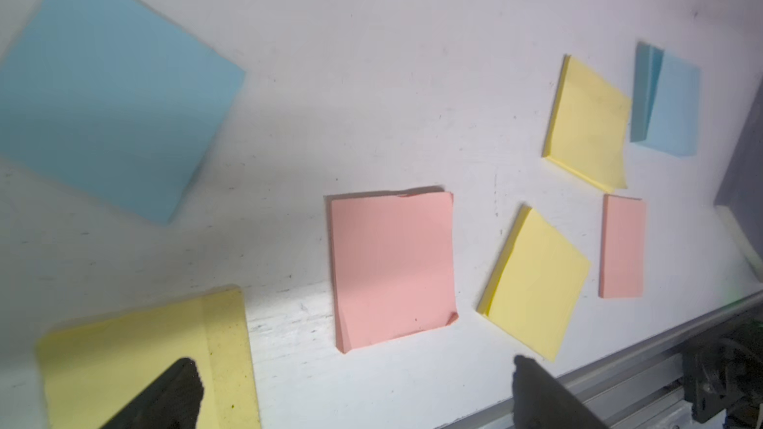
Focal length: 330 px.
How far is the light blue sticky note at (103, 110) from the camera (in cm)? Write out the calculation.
Physical size ~ 7.9 cm
Edge pixels: (59, 181), (162, 17)
Size in the image = sqrt((162 - 59)**2 + (181 - 17)**2) = 194 px
Distance = focal length * physical size / size in the image = 330 * 7.9 / 194 = 13.4 cm
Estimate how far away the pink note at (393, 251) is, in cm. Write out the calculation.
Physical size ~ 7.7 cm
Edge pixels: (390, 195), (399, 337)
Size in the image = sqrt((399 - 390)**2 + (337 - 195)**2) = 142 px
Distance = focal length * physical size / size in the image = 330 * 7.7 / 142 = 17.9 cm
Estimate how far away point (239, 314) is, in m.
0.156
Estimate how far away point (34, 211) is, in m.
0.132
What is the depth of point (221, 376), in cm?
15.5
